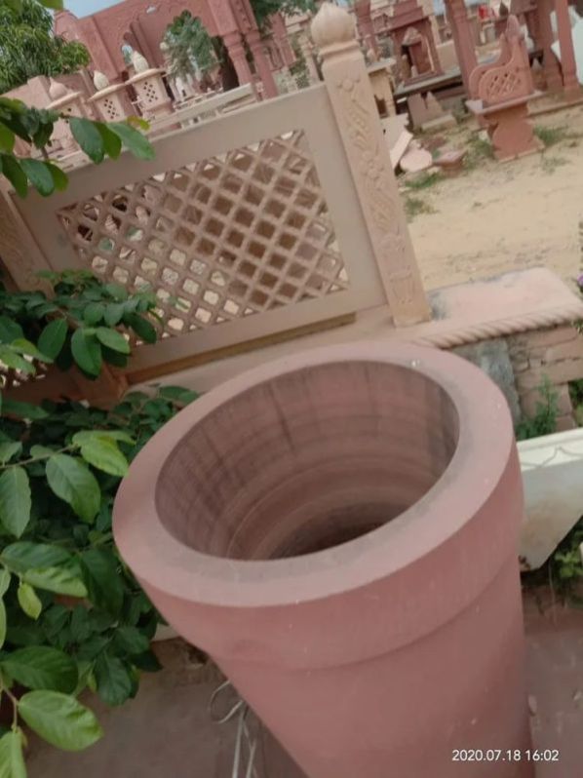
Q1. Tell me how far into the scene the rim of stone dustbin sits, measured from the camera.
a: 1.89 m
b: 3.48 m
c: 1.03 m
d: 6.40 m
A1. c

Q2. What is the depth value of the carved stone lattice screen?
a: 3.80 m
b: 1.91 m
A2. b

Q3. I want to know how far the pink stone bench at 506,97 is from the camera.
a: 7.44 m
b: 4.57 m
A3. b

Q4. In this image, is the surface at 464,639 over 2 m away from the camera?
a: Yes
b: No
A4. b

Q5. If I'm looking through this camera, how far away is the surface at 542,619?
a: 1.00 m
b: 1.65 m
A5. b

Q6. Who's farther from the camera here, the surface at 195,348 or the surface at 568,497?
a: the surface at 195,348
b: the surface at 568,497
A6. a

